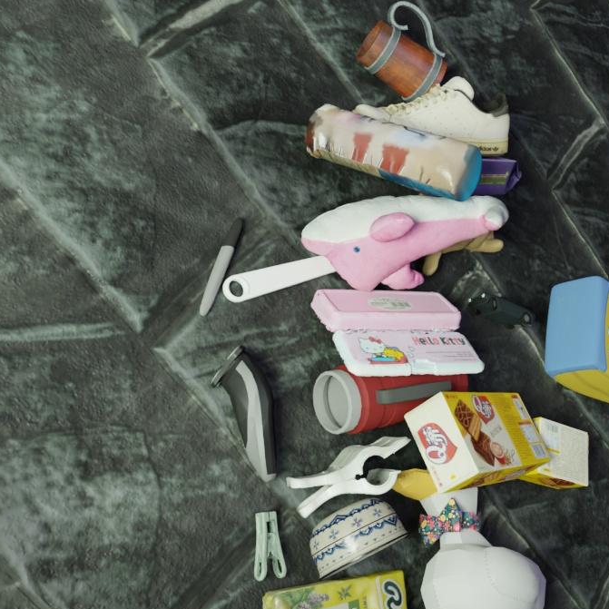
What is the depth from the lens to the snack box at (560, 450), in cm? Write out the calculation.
Edge pixels: (552, 420), (552, 488)
Real size across the view ~ 9.9 cm
Size in the image = 488 - 420 = 68 px
Focal length ~ 830 px
Depth = focal length * real size / size in the image = 830 * 9.9 / 68 = 120.8 cm
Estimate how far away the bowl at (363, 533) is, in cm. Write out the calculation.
Edge pixels: (311, 556), (396, 513)
Real size across the view ~ 11.0 cm
Size in the image = sqrt((396 - 311)**2 + (556 - 513)**2) = 95 px
Depth = focal length * real size / size in the image = 830 * 11.0 / 95 = 96.1 cm
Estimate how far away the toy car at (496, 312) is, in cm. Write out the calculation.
Edge pixels: (471, 298), (532, 324)
Real size across the view ~ 9.9 cm
Size in the image = sqrt((532 - 471)**2 + (324 - 298)**2) = 66 px
Depth = focal length * real size / size in the image = 830 * 9.9 / 66 = 124.5 cm
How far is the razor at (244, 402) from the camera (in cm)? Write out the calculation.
Edge pixels: (220, 367), (275, 475)
Real size across the view ~ 13.9 cm
Size in the image = sqrt((275 - 220)**2 + (475 - 367)**2) = 121 px
Depth = focal length * real size / size in the image = 830 * 13.9 / 121 = 95.3 cm
